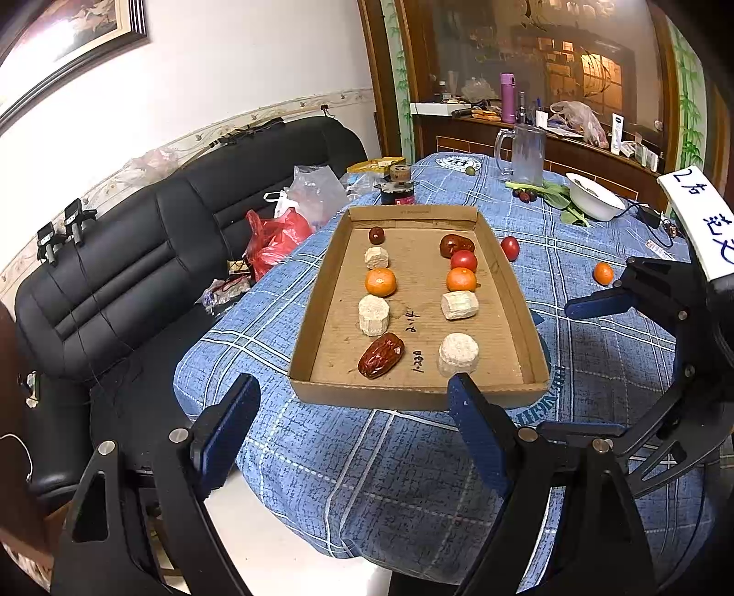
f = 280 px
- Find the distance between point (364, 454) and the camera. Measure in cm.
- Somewhere near 19 centimetres.
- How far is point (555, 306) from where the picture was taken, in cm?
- I'd say 27 centimetres.
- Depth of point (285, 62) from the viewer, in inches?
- Estimated at 43 inches.
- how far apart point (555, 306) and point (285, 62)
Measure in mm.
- Best guess: 1627 millimetres.
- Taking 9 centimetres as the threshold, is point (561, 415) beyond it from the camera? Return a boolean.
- true
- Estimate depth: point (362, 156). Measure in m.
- Depth: 1.40 metres.
